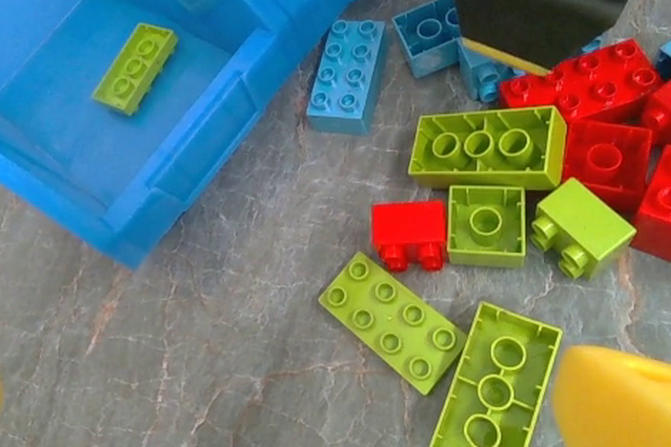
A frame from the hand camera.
- Estimate the distance from the camera to the yellow-green lego seen at (x=513, y=147). In inches, please.
- roughly 10.1 in
- Sanity check: how long is the yellow-green lego seen at (x=513, y=147) really, in inches?
- roughly 2.6 in
- How wide should I open the fingers to get around the yellow-green lego seen at (x=513, y=147), in inches?
- roughly 1.4 in
- Longest visible extent of the light blue brick seen at (x=346, y=89), in inches?
- roughly 2.6 in
- How far should the jaws open to grab the light blue brick seen at (x=346, y=89), in inches?
- roughly 1.4 in
- Which is further off, the light blue brick seen at (x=346, y=89) or the green lego seen at (x=491, y=410)?
- the light blue brick
- What is the direct line distance between the green lego seen at (x=491, y=410) and the yellow-green lego seen at (x=513, y=147), in inches?
- roughly 4.5 in
